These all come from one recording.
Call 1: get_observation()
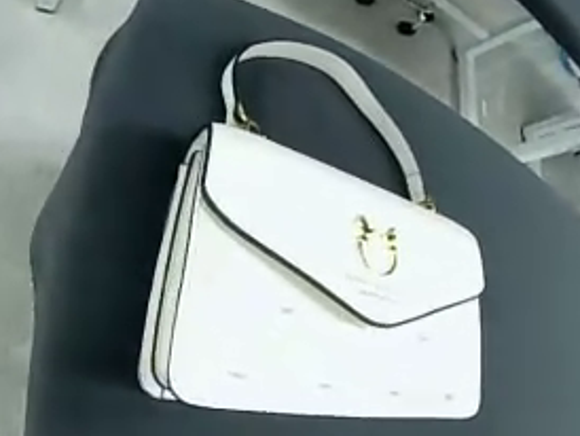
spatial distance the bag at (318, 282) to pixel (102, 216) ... 0.120m
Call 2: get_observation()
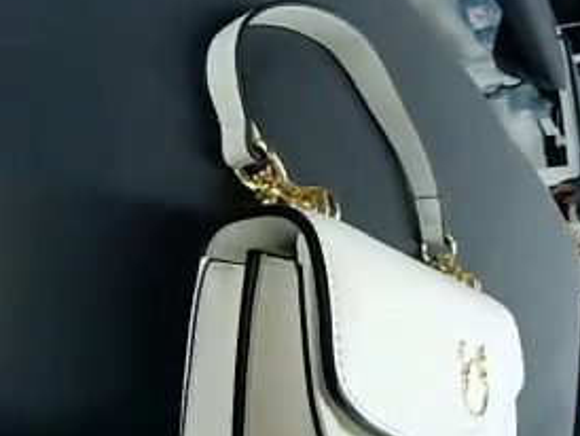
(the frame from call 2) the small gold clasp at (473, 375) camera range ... 0.147m
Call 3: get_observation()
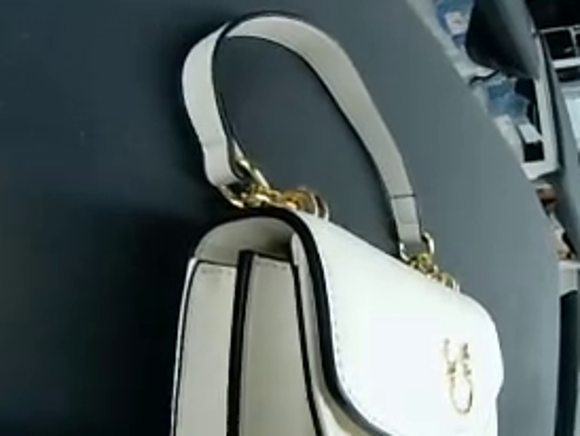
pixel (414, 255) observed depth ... 0.274m
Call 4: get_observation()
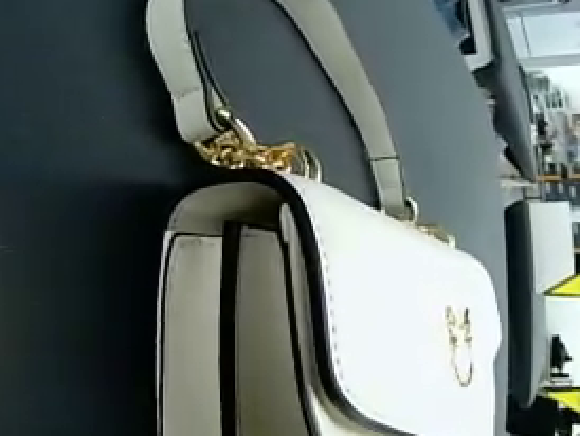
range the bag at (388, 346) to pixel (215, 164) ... 0.077m
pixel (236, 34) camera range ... 0.166m
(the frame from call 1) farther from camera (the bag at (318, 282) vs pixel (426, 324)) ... pixel (426, 324)
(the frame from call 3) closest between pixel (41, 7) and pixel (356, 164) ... pixel (41, 7)
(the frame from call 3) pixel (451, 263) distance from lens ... 0.343m
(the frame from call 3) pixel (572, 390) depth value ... 1.355m
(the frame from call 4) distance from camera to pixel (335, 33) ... 0.209m
